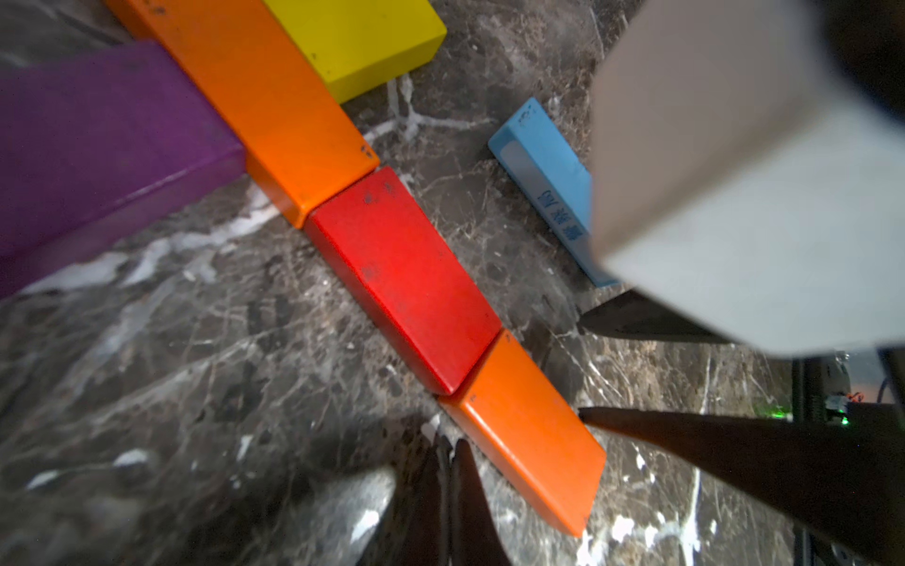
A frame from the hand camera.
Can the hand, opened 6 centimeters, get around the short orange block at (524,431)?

Yes.

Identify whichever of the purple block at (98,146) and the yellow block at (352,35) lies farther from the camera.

The yellow block is farther.

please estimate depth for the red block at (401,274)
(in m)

0.091 meters.

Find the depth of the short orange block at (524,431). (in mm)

I'd say 100 millimeters.

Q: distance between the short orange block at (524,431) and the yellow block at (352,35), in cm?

My estimate is 12.9 centimeters.

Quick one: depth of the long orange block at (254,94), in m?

Close to 0.081 meters.

